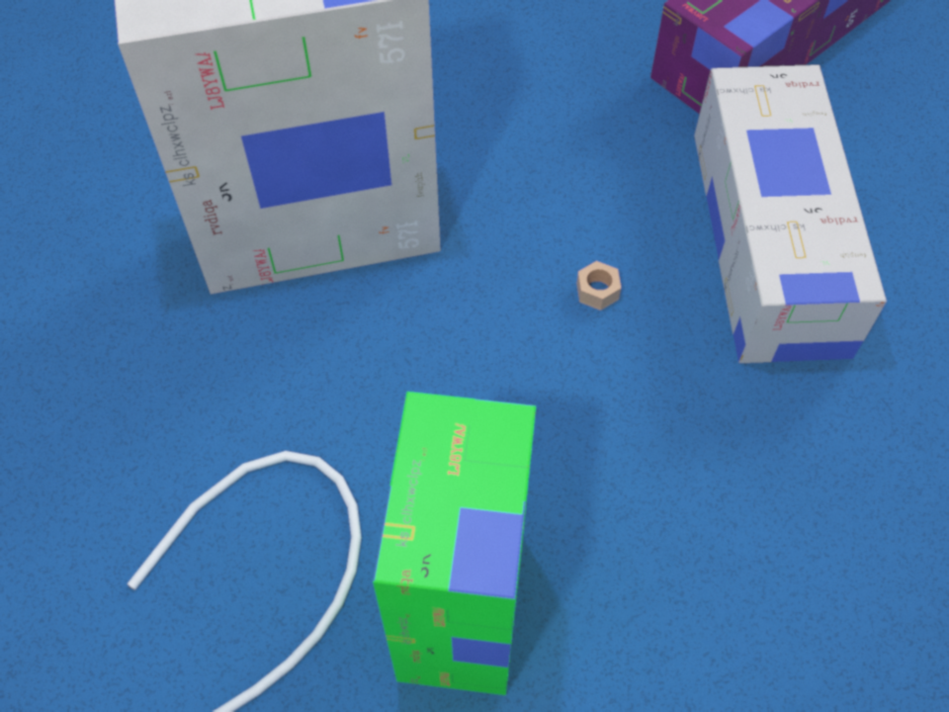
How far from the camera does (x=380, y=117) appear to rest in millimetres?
612

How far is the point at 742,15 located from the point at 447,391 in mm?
331

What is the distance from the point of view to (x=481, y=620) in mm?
475

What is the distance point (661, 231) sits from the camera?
0.740m

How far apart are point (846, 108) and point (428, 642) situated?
51.7 cm

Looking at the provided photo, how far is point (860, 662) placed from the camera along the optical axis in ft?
1.938

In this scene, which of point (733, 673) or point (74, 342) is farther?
point (74, 342)

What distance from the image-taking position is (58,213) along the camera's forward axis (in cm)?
74.9

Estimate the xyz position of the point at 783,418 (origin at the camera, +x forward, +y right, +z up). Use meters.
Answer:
(0.667, 0.189, -0.038)

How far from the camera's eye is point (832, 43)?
82.9 cm

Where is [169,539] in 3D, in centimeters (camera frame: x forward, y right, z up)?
(62.2, -17.4, -10.4)

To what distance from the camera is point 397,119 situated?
61.6cm

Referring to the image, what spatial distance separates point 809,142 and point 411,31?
0.915 ft

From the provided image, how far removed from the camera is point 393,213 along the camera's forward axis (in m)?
0.686

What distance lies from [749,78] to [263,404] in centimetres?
38.2

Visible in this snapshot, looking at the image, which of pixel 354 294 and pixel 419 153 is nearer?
pixel 419 153
